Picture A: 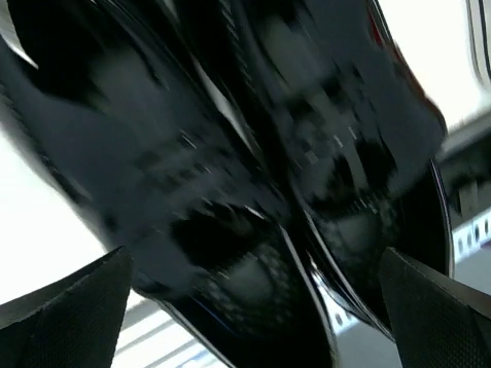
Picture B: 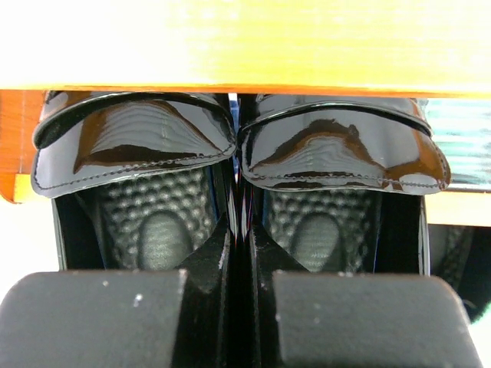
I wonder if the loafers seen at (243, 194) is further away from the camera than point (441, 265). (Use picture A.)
No.
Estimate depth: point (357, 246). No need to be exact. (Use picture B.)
0.14 metres.
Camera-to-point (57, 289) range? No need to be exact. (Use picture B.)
0.03 metres.
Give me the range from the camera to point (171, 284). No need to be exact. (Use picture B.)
0.03 metres.
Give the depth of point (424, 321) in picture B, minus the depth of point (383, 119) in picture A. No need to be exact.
-0.15 metres.
